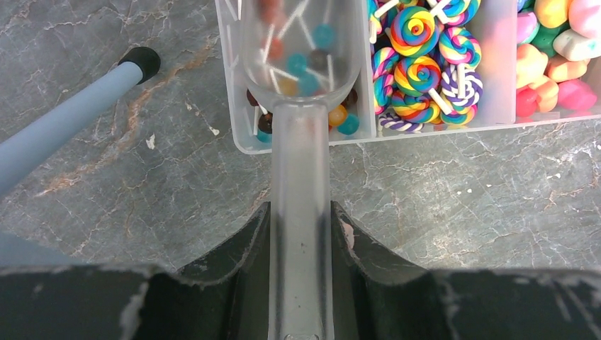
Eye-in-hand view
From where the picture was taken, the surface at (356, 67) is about 5.8 in away.
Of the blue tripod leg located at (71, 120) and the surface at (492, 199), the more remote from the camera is the surface at (492, 199).
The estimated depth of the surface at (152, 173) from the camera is 8.8 in.
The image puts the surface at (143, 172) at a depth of 8.8 in.
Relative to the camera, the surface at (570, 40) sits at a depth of 6.5 in.
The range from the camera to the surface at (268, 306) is 4.1 in.
